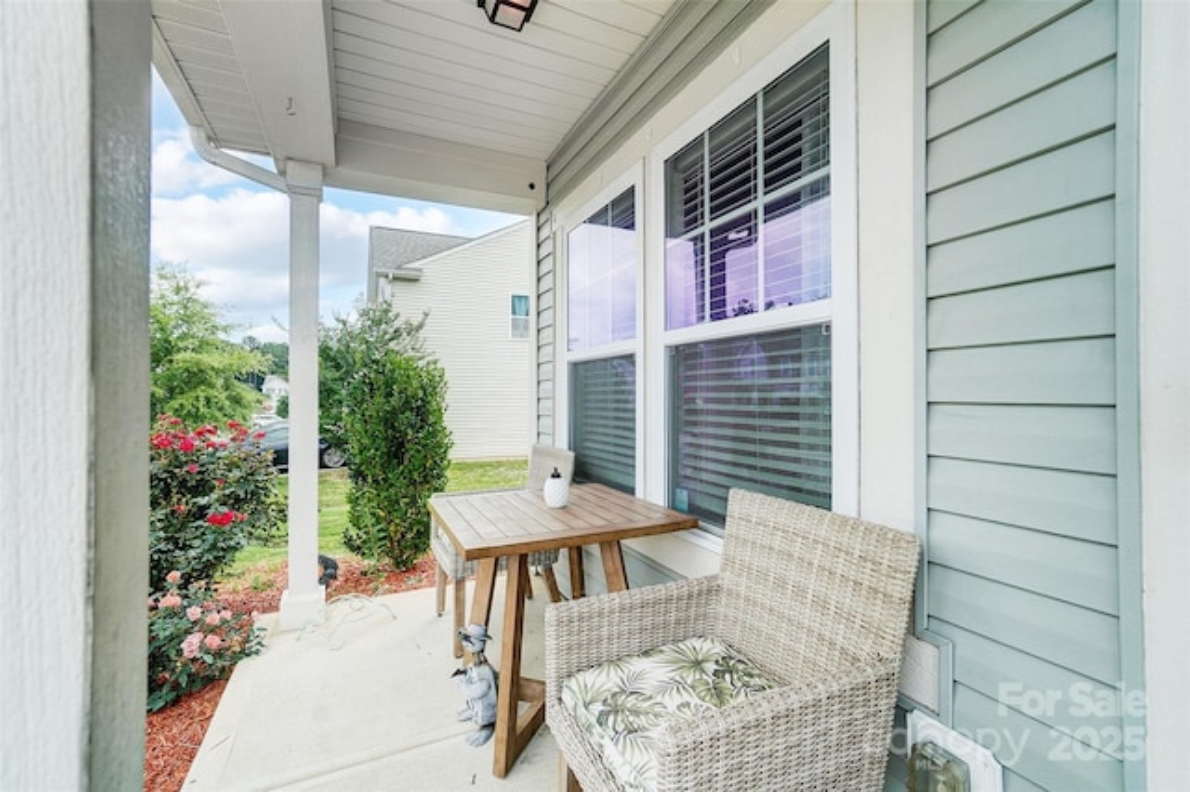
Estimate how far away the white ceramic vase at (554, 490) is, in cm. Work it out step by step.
Opposite edges: (556, 467), (554, 509)
Real span ≈ 19.9 cm
Span in the image = sqrt((556 - 554)^2 + (509 - 467)^2) = 42 px
Focal length ≈ 510 px
Depth = focal length * real span / span in the image = 510 * 19.9 / 42 = 241.6 cm
